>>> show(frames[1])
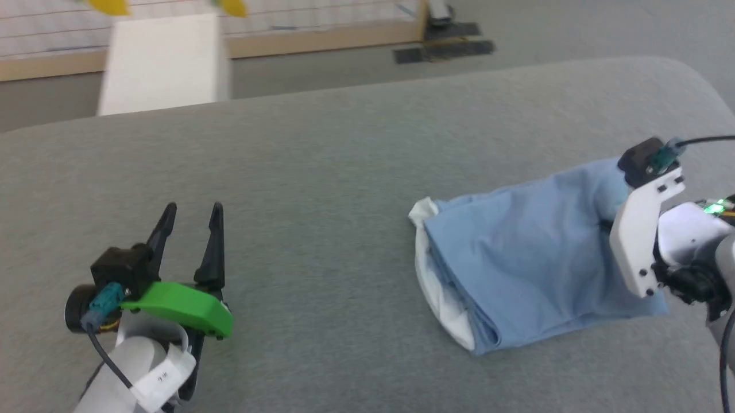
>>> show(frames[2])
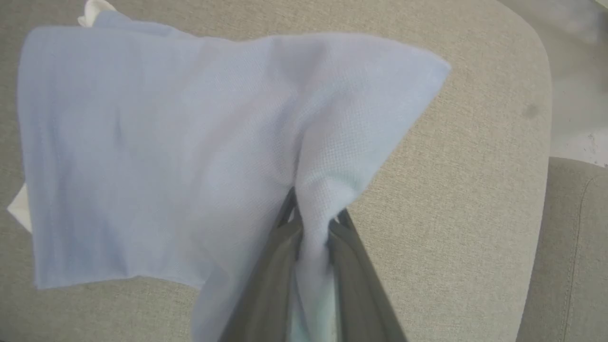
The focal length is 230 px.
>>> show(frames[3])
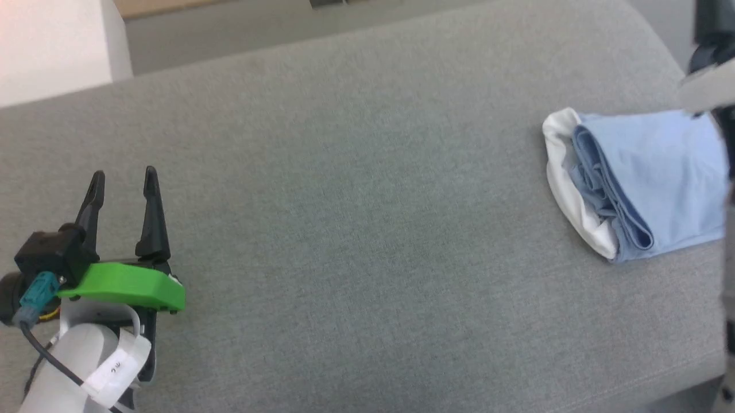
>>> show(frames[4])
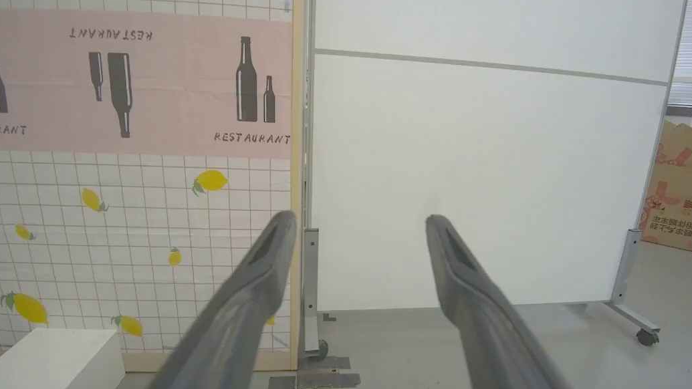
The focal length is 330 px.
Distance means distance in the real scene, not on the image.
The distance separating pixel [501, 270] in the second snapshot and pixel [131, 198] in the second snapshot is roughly 0.34 m.
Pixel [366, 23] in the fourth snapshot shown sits 0.89 m from the camera.
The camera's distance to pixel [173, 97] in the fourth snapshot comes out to 0.74 m.
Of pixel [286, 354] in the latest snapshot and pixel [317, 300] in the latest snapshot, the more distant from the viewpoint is pixel [317, 300] in the latest snapshot.
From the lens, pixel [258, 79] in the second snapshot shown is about 0.14 m away.
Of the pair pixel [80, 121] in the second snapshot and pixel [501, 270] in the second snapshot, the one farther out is pixel [501, 270] in the second snapshot.
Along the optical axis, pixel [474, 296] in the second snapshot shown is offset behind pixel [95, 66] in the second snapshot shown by 0.08 m.
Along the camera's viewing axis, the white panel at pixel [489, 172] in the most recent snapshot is 1.03 m out.
